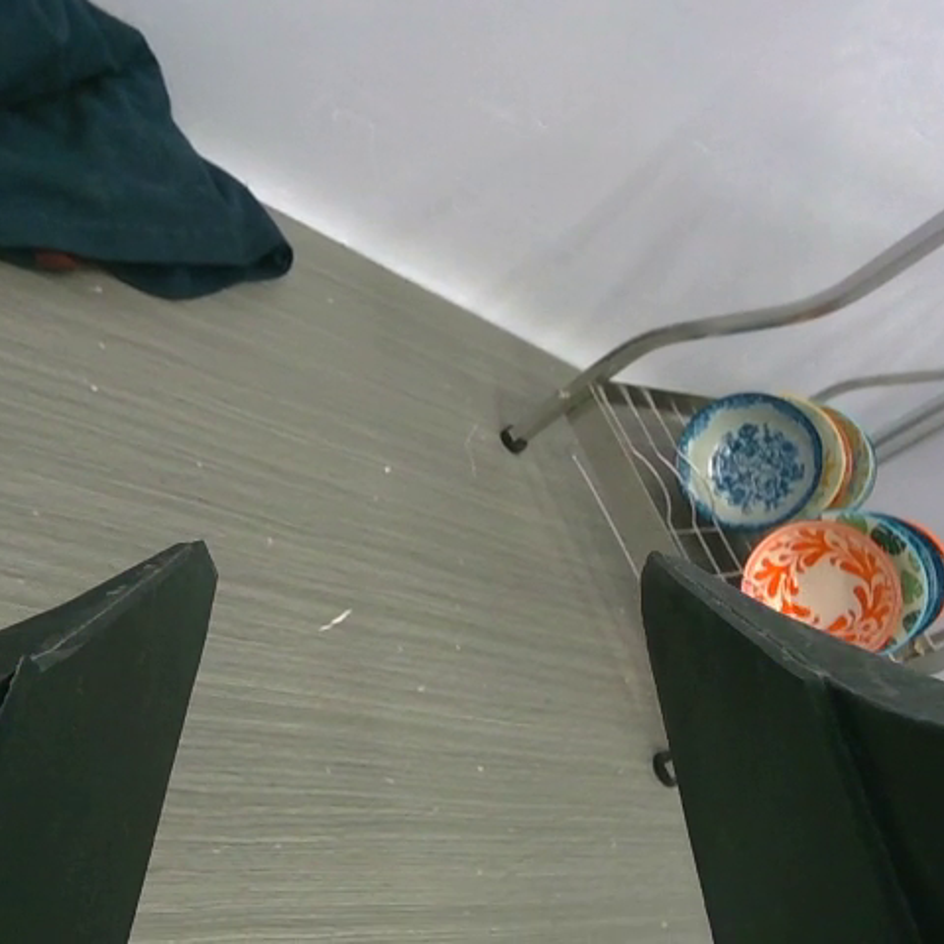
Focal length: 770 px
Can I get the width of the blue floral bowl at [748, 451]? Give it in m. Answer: 0.114
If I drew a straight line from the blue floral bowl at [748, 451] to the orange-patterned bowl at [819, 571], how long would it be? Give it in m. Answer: 0.120
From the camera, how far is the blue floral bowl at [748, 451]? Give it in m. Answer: 0.678
